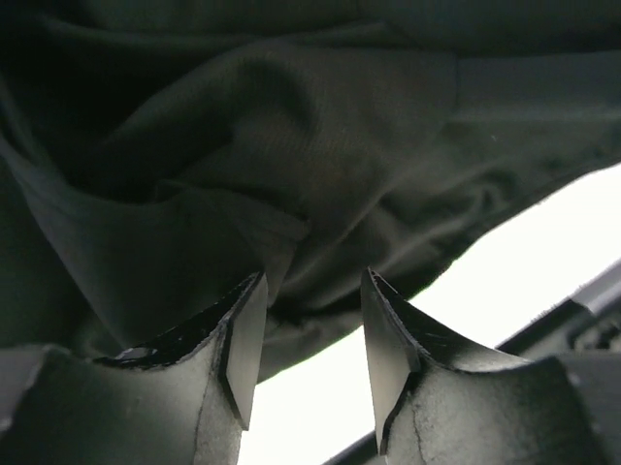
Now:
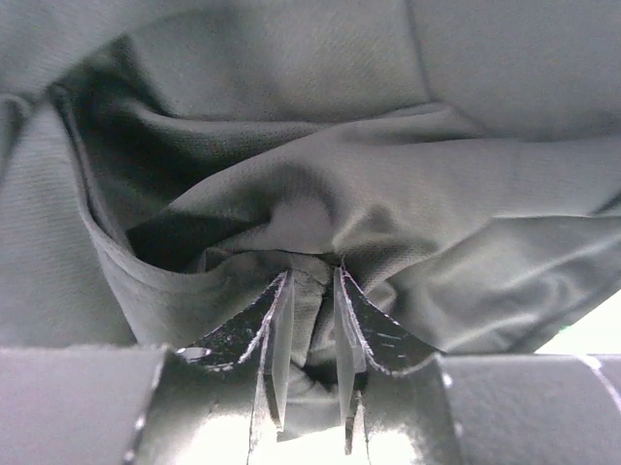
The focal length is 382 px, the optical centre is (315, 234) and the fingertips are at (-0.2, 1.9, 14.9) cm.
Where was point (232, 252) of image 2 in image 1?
[189, 182]
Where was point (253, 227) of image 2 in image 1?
[214, 150]
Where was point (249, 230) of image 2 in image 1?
[210, 153]
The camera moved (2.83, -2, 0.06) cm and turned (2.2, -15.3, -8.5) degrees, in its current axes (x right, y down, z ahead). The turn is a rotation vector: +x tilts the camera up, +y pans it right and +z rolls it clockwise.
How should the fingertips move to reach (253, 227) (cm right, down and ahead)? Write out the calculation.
Match in image 1: (214, 150)
Lens distortion: small
Without the rotation = (214, 150) rotated by (-2.2, 15.3, 8.5) degrees = (330, 161)
Disparity in x = 330 - 253 = 77 px
Pixels from centre = 330 - 315 = 15 px
Depth = (focal length * move right - pixels from centre * move ahead) / disparity = (382 * 2.83 - 15 * 0.06) / 77 = (1081.06 - 0.9) / 77 = 1080.16 / 77 = 14.0 cm
Right of the camera = (x - centre x) * depth / focal length = (253 - 315) * 14.0 / 382 = -2.3 cm
Down from the camera = (y - centre y) * depth / focal length = (227 - 234) * 14.0 / 382 = -0.3 cm
Offset = (right, down, depth) - fingertips = (-2.3, -0.3, 14.0) - (-0.2, 1.9, 14.9) = (-2.1, -2.2, -0.9) cm
Between the fingers? no
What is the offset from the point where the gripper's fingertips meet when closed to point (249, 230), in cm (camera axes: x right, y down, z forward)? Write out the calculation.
Match in image 1: (210, 153)
Lens distortion: small
Without the rotation = (210, 153) rotated by (-2.2, 15.3, 8.5) degrees = (326, 164)
Disparity in x = 326 - 249 = 77 px
Pixels from centre = 326 - 315 = 11 px
Depth = (focal length * move right - pixels from centre * move ahead) / disparity = (382 * 2.83 - 11 * 0.06) / 77 = (1081.06 - 0.66) / 77 = 1080.4 / 77 = 14.0 cm
Right of the camera = (x - centre x) * depth / focal length = (249 - 315) * 14.0 / 382 = -2.4 cm
Down from the camera = (y - centre y) * depth / focal length = (230 - 234) * 14.0 / 382 = -0.1 cm
Offset = (right, down, depth) - fingertips = (-2.4, -0.1, 14.0) - (-0.2, 1.9, 14.9) = (-2.2, -2.0, -0.9) cm
Between the fingers? no
